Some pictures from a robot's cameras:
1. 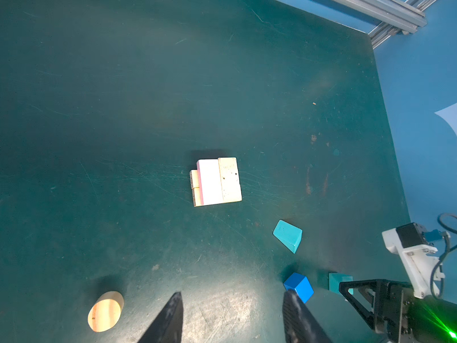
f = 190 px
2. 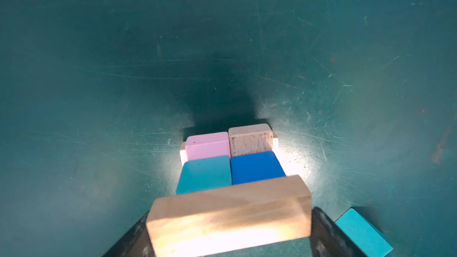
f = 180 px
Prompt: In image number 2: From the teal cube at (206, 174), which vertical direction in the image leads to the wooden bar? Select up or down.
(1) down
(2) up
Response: 1

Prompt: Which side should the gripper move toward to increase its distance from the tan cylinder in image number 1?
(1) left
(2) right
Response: 2

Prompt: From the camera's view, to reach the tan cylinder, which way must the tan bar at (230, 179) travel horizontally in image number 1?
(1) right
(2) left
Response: 2

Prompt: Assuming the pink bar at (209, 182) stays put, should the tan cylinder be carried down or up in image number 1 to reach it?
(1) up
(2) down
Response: 1

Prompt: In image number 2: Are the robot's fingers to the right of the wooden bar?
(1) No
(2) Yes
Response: 2

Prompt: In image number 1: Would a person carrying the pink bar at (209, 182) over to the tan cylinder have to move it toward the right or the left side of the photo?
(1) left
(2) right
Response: 1

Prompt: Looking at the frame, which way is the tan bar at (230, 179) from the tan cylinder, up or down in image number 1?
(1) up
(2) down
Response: 1

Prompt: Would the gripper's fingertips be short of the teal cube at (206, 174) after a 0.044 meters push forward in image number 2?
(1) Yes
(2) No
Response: 2

